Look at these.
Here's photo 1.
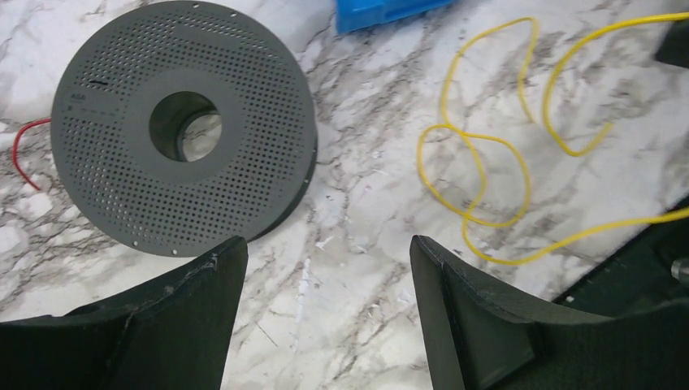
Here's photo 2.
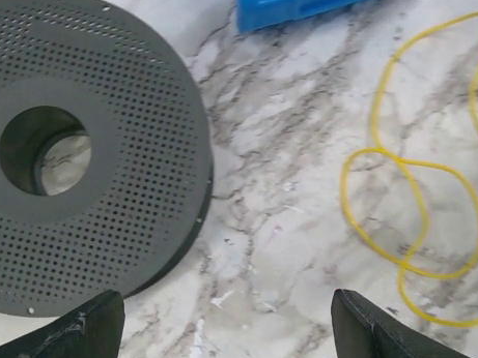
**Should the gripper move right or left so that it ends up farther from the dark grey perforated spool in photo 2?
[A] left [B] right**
B

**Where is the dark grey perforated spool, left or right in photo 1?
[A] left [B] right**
A

